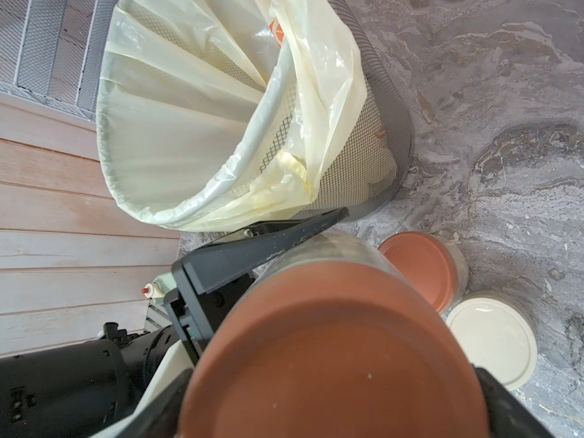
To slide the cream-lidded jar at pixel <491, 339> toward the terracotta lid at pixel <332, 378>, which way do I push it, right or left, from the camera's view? left
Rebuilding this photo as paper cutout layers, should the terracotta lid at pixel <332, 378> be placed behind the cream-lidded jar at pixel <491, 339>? no
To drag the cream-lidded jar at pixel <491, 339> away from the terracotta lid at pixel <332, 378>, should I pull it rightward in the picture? yes
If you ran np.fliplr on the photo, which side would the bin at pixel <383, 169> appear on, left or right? left
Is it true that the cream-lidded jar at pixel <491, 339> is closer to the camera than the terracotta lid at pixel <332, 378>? no
